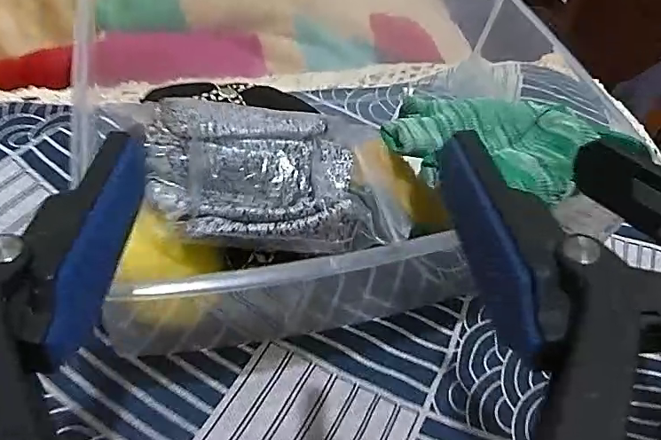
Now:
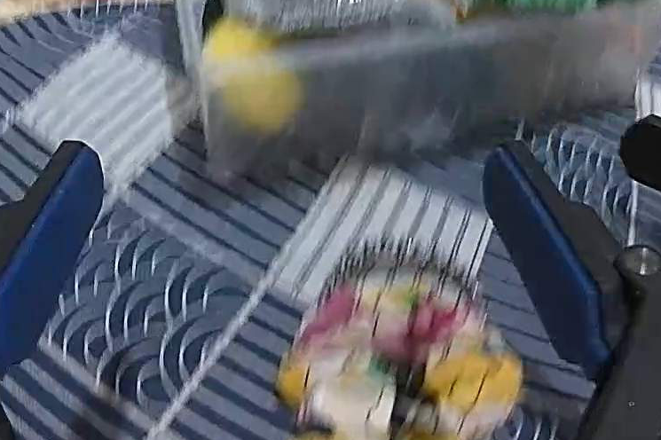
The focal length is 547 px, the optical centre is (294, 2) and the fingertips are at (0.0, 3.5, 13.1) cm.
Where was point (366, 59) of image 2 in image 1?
[295, 280]
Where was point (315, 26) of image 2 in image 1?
[238, 228]
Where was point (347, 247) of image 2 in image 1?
out of view
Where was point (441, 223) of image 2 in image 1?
[366, 420]
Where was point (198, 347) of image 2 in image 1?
out of view
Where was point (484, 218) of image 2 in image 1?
[415, 413]
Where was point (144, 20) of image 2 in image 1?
[58, 131]
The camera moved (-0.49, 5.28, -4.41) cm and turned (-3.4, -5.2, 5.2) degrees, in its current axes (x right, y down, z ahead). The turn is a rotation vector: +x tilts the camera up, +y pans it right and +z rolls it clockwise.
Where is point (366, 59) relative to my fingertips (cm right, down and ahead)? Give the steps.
Same point in image 1: (295, 280)
Lens distortion: too large to triangulate
Depth by eye ~ 19.9 cm
Right of the camera = (x - centre x) * depth / focal length = (366 - 294) * 19.9 / 547 = 2.6 cm
Down from the camera = (y - centre y) * depth / focal length = (59 - 2) * 19.9 / 547 = 2.1 cm
From the fingertips = (right, down, depth) - fingertips = (2.6, 2.1, 19.9) - (0.0, 3.5, 13.1) = (2.6, -1.4, 6.8) cm
If I closed now, would that point be between the fingertips? no
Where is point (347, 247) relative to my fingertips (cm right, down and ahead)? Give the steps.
Same point in image 1: out of view, so can't triangulate
Depth by eye ~ 20.7 cm
Right of the camera ~ 2.2 cm
Down from the camera ~ 10.0 cm
From the fingertips = (right, down, depth) - fingertips = (2.2, 10.0, 20.7) - (0.0, 3.5, 13.1) = (2.2, 6.5, 7.6) cm
If I closed now, would that point be between the fingertips? no
